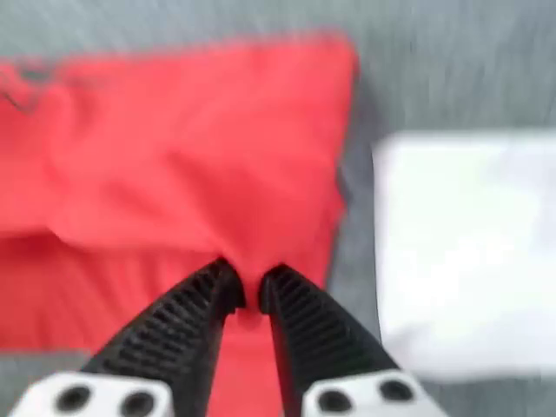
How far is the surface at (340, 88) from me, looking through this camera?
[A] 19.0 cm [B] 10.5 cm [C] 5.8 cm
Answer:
A
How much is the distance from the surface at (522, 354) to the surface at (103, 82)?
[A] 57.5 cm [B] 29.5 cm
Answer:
B
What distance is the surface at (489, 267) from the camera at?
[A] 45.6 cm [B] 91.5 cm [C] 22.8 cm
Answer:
C
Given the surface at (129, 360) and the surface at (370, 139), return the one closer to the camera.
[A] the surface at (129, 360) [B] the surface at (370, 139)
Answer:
A
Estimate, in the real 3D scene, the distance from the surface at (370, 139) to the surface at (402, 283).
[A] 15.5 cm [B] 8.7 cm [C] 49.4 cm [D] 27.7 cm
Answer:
B
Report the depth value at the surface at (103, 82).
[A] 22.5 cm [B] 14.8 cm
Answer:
A
